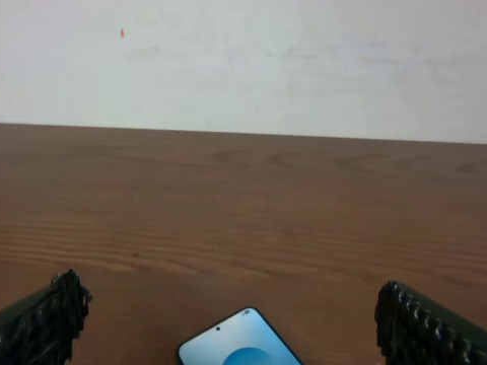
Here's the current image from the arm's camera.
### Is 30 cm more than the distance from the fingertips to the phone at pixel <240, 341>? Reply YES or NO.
YES

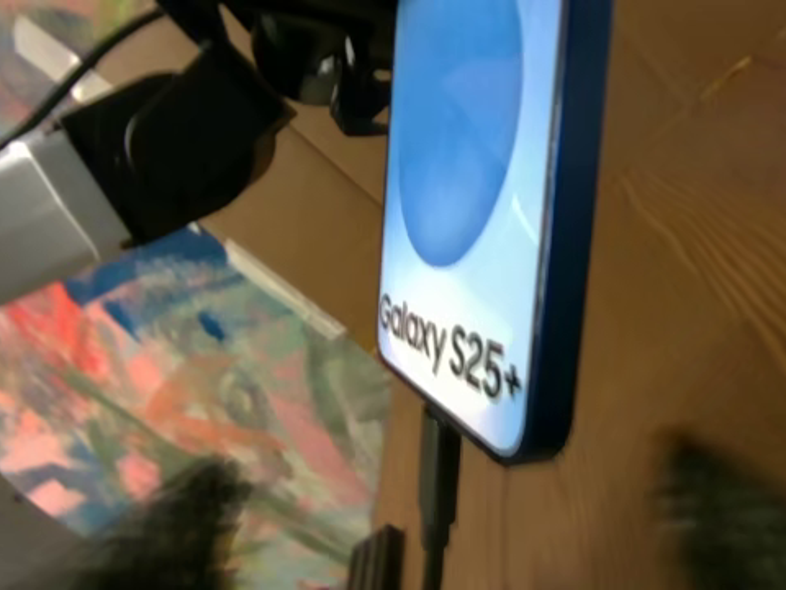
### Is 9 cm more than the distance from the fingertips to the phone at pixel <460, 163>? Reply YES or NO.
YES

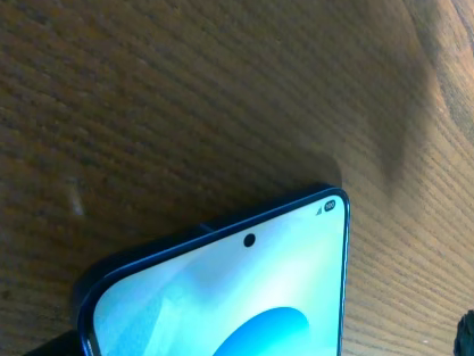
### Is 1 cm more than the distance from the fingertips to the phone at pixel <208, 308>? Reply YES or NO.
NO

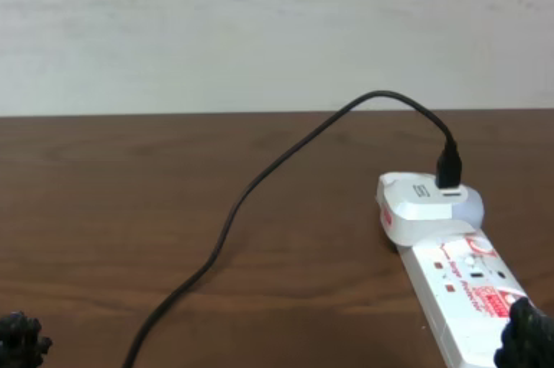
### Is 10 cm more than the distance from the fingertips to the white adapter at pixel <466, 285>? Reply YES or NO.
NO

